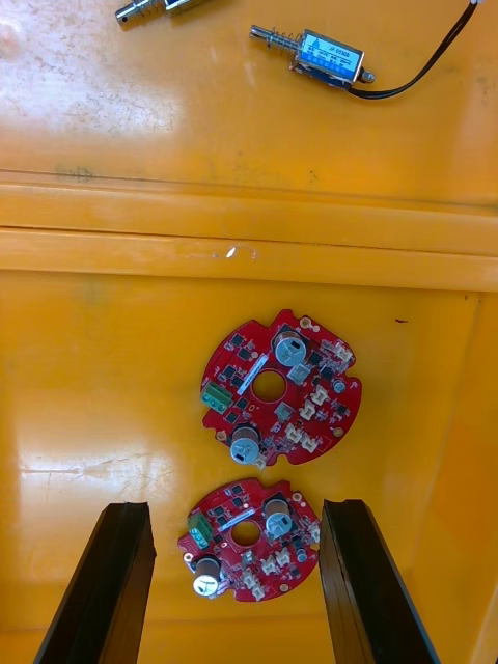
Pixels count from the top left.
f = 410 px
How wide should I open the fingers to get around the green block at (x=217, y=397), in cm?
Approximately 1.7 cm
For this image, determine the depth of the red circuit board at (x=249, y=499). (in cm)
Approximately 26.3 cm
